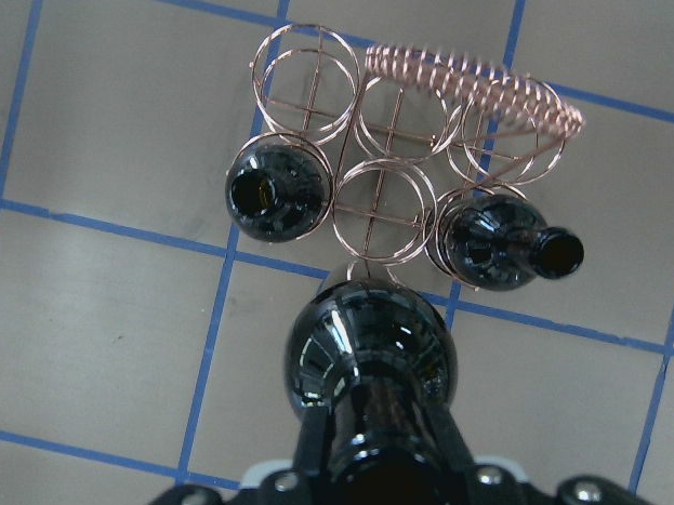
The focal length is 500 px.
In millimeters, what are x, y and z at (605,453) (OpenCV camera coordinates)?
(288, 216, 535)

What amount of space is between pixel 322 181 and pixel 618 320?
0.366 meters

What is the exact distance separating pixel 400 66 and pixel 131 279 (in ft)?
1.359

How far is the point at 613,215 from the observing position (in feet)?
1.705

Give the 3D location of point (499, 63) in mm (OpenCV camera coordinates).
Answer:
(166, -194, 508)

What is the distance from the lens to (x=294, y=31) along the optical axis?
505 millimetres

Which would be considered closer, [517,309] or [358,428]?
[358,428]

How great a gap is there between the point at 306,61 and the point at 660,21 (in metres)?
0.368

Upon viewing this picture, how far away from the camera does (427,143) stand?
0.511 m

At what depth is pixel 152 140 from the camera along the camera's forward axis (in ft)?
1.678

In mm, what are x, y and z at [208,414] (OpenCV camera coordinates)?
(-136, 171, 530)

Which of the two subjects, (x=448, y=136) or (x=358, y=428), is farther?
(x=448, y=136)

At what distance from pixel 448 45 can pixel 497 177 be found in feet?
0.471

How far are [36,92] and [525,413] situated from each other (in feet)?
1.992

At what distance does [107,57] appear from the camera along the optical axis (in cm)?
50.6

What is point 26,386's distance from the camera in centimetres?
52.7

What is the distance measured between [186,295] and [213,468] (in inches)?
7.35

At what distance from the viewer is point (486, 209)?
34.4 centimetres

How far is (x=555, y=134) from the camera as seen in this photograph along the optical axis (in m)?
0.203

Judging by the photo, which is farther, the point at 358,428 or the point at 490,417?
the point at 490,417

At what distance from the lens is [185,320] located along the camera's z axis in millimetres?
523
